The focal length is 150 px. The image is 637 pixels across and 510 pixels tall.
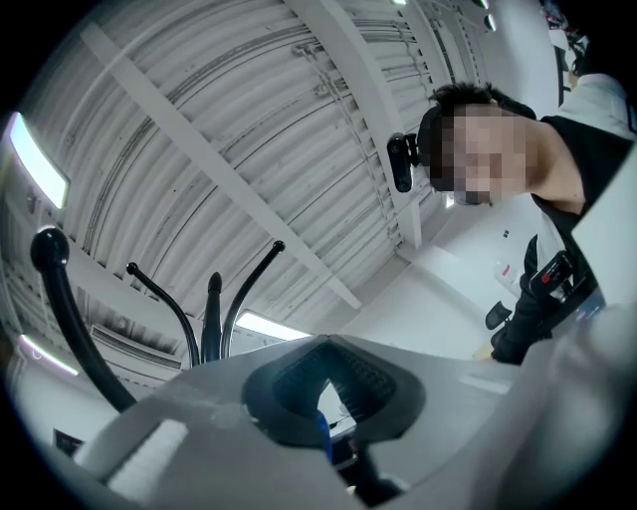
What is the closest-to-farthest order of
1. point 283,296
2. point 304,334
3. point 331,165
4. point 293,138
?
1. point 293,138
2. point 331,165
3. point 304,334
4. point 283,296

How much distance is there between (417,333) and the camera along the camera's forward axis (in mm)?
2062

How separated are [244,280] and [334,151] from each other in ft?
5.839

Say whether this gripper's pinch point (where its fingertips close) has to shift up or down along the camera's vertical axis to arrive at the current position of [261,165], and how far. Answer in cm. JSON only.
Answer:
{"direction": "up", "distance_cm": 90.8}

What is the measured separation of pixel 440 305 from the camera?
2.087 meters

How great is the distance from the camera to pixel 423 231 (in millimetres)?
2756

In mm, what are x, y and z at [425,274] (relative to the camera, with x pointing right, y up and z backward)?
(1848, -249, -2455)

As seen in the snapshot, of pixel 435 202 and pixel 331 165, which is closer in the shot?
pixel 331 165

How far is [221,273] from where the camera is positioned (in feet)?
4.858

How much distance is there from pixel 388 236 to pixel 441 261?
1051mm

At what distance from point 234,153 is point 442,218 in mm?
3721

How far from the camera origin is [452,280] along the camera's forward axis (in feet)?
6.584

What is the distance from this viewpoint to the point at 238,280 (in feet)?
5.331

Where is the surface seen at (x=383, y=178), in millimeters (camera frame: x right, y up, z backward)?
(818, 1141, -1857)

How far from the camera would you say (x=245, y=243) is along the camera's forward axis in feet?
4.790

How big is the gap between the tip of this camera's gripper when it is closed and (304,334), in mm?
1890

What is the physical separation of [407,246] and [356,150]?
6.685 feet

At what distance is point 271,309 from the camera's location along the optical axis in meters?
2.116

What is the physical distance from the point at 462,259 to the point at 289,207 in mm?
2908

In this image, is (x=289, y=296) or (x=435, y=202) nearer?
(x=289, y=296)

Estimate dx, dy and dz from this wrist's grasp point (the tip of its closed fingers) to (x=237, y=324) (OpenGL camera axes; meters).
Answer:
(-0.799, -0.522, -1.083)

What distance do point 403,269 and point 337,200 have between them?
1.897 meters

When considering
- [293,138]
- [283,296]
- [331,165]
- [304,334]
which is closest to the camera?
[293,138]

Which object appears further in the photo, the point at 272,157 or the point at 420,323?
the point at 420,323

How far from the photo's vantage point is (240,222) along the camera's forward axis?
1.332 metres

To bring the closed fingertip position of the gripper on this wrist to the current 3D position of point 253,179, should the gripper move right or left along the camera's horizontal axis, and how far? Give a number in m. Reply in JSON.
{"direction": "left", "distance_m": 0.656}

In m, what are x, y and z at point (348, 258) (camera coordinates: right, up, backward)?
(0.382, 0.037, -2.353)
